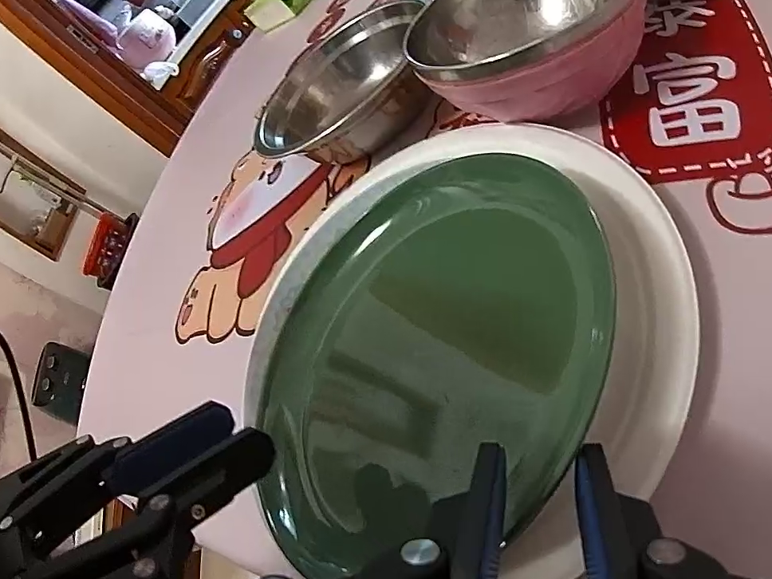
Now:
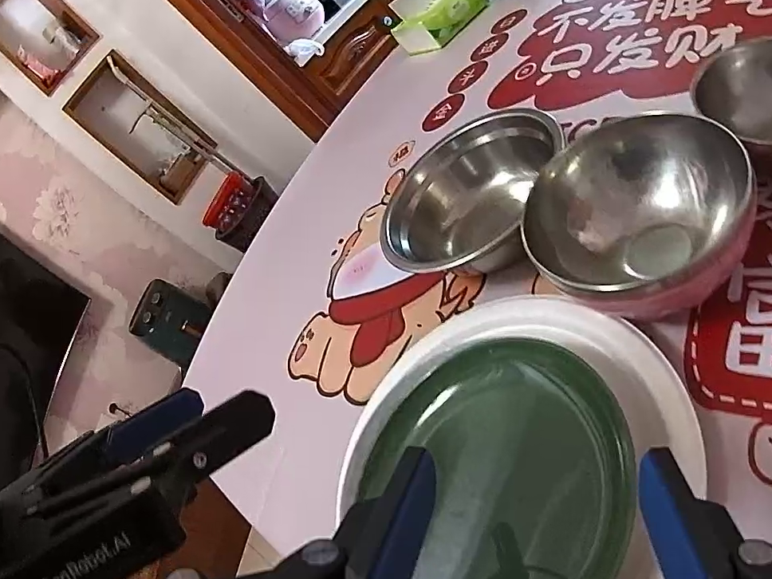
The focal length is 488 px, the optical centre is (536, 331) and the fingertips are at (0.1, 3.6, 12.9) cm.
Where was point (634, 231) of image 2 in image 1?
[522, 39]
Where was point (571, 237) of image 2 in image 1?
[455, 58]
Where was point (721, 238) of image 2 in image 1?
[616, 4]
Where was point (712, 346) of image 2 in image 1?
[634, 132]
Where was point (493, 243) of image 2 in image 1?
[377, 92]
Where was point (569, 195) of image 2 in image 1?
[451, 26]
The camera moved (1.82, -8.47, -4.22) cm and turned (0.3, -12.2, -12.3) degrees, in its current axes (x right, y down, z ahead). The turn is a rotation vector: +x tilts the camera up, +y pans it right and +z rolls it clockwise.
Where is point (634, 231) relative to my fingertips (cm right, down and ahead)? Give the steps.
Same point in image 1: (522, 39)
Lens distortion: too large to triangulate
Depth by eye: about 26.1 cm
Right of the camera: about 5.4 cm
Down from the camera: about -5.5 cm
From the fingertips = (right, down, depth) - fingertips = (5.4, -5.5, 26.1) - (0.1, 3.6, 12.9) = (5.3, -9.1, 13.2) cm
Is that point where the fingertips would close? no
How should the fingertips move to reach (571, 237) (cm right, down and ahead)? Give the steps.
Same point in image 1: (455, 58)
Lens distortion: too large to triangulate
Depth by eye: about 26.1 cm
Right of the camera = (x - centre x) * depth / focal length = (571 - 536) * 26.1 / 488 = 1.9 cm
Down from the camera = (y - centre y) * depth / focal length = (237 - 331) * 26.1 / 488 = -5.0 cm
From the fingertips = (right, down, depth) - fingertips = (1.9, -5.0, 26.1) - (0.1, 3.6, 12.9) = (1.8, -8.6, 13.2) cm
Is that point where the fingertips would close? no
